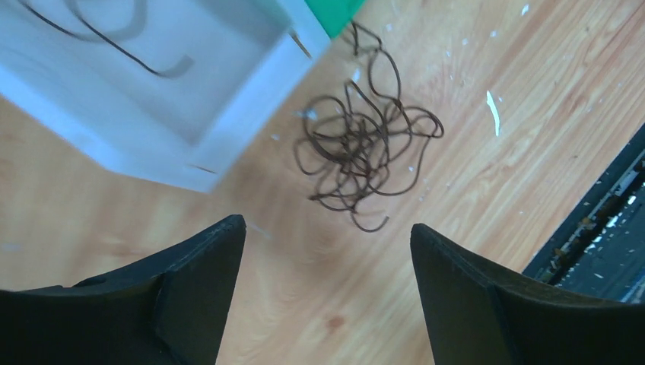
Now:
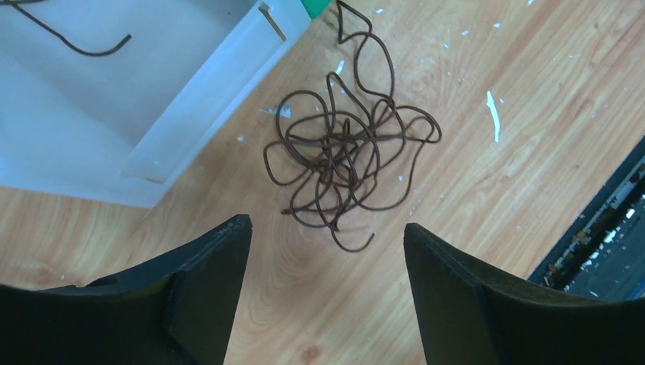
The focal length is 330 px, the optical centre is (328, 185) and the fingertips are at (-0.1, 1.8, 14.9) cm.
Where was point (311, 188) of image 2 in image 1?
[333, 177]
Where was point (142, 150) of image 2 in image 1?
[199, 147]
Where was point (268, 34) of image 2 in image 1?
[297, 53]
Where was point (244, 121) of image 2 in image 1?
[277, 123]
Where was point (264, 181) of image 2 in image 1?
[294, 172]
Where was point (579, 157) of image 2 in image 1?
[577, 147]
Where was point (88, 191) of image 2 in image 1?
[160, 177]
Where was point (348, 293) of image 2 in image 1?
[367, 269]
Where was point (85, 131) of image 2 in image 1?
[159, 134]
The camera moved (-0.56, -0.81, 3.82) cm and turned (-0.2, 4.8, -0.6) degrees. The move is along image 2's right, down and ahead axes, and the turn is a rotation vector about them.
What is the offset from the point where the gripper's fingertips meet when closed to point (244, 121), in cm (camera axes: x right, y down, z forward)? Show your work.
Match in image 1: (277, 123)
Lens distortion: small
Without the rotation = (277, 123) rotated by (0.2, -4.8, 0.6) degrees = (249, 120)
Disparity in x = 249 - 244 = 5 px, too small to triangulate
Estimated depth ≈ 18.8 cm
Right of the camera = (x - centre x) * depth / focal length = (244 - 328) * 18.8 / 330 = -4.8 cm
Down from the camera = (y - centre y) * depth / focal length = (121 - 185) * 18.8 / 330 = -3.6 cm
From the fingertips = (right, down, depth) - fingertips = (-4.8, -3.6, 18.8) - (-0.1, 1.8, 14.9) = (-4.7, -5.4, 3.9) cm
Between the fingers? no
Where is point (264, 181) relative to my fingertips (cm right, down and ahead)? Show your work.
Match in image 1: (294, 172)
Lens distortion: small
Without the rotation = (294, 172) rotated by (0.2, -4.8, 0.6) degrees = (266, 170)
Disparity in y = 170 - 181 = -11 px
Pixels from centre = 170 - 185 = -15 px
Depth = (focal length * move down - pixels from centre * move ahead) / disparity = (330 * (-0.81) - (-15) * 3.82) / (-11) = (-267.3 - (-57.3)) / (-11) = -210 / (-11) = 19.1 cm
Right of the camera = (x - centre x) * depth / focal length = (264 - 328) * 19.1 / 330 = -3.7 cm
Down from the camera = (y - centre y) * depth / focal length = (181 - 185) * 19.1 / 330 = -0.2 cm
From the fingertips = (right, down, depth) - fingertips = (-3.7, -0.2, 19.1) - (-0.1, 1.8, 14.9) = (-3.6, -2.0, 4.2) cm
Between the fingers? no
